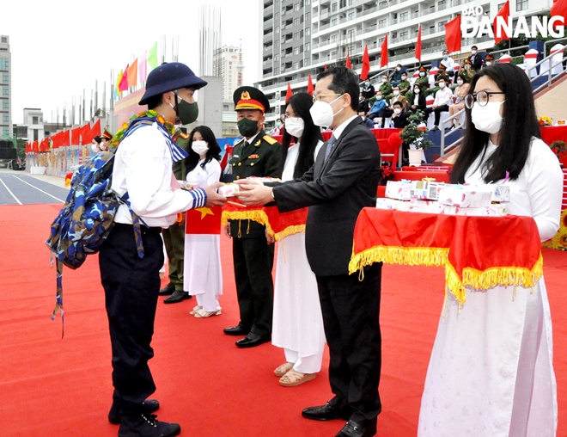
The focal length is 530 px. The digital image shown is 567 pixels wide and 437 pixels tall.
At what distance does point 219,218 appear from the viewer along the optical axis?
13.6 feet

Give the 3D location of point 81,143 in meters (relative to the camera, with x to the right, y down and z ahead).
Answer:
(-9.03, -3.36, 23.70)

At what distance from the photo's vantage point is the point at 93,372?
3045 mm

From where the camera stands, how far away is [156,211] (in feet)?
6.77

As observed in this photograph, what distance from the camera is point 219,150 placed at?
4465 mm

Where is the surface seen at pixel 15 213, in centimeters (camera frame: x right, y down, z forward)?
(-592, -10, 1171)

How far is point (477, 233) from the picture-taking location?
1.59 meters

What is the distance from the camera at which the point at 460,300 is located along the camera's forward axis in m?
1.61

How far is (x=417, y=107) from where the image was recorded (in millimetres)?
11453

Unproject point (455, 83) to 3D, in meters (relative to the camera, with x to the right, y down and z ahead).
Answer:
(3.98, -3.13, 12.28)

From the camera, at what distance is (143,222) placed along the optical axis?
2.16 m

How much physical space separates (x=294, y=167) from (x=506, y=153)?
1.46 metres

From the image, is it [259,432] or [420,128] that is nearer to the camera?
[259,432]

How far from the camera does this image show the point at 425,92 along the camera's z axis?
11844mm

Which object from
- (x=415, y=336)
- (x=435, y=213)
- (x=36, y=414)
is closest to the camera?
(x=435, y=213)

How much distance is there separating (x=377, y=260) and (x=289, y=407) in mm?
1175

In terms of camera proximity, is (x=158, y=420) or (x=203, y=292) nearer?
(x=158, y=420)

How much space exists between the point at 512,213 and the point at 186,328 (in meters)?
2.70

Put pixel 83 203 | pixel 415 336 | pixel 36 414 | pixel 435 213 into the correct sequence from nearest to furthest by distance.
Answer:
pixel 435 213
pixel 83 203
pixel 36 414
pixel 415 336

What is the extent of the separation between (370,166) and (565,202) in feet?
17.0

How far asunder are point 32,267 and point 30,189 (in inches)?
599

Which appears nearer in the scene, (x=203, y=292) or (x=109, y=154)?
(x=109, y=154)

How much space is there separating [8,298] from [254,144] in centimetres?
282
